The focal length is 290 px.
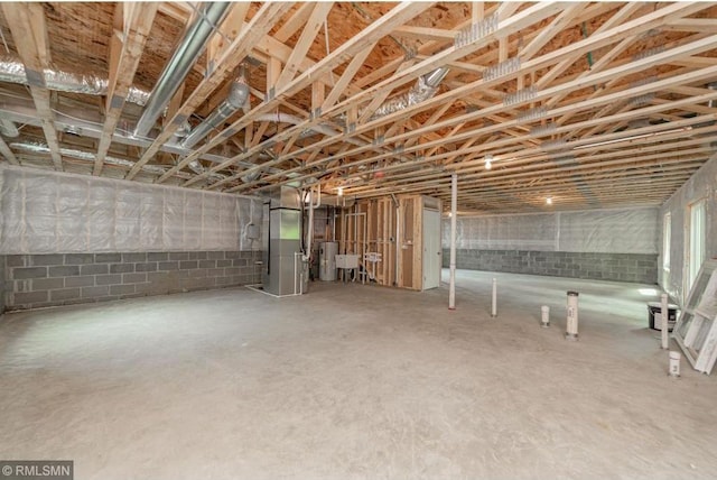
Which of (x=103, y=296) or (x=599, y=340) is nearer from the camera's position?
(x=599, y=340)

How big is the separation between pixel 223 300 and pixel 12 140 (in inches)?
145

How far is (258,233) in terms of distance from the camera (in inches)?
293

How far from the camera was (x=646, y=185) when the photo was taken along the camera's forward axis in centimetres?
594

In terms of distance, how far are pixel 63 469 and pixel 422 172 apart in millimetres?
5007

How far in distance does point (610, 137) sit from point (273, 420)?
4.23 metres

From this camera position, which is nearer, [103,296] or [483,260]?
[103,296]

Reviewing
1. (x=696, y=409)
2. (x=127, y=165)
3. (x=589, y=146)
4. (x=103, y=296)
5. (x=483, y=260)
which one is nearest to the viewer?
(x=696, y=409)

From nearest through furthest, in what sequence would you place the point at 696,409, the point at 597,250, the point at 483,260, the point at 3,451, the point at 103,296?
1. the point at 3,451
2. the point at 696,409
3. the point at 103,296
4. the point at 597,250
5. the point at 483,260

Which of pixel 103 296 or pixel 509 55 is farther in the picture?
pixel 103 296

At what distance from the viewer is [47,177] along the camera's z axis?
4914 millimetres

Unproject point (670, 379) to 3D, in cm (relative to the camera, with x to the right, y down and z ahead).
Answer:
(275, 123, 253)

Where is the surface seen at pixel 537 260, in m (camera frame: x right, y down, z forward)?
(6.57, 0.76, 10.52)

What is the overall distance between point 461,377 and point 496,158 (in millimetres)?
3019

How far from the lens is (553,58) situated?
1776mm

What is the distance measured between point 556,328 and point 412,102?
12.1ft

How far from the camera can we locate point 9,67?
6.52ft

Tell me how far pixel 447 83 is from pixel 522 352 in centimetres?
285

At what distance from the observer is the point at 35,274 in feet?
16.0

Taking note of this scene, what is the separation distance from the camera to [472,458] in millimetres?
1597

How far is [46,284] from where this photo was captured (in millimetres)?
4949

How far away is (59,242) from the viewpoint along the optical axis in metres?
5.02

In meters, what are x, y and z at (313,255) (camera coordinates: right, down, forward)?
(-1.38, 0.46, 8.72)
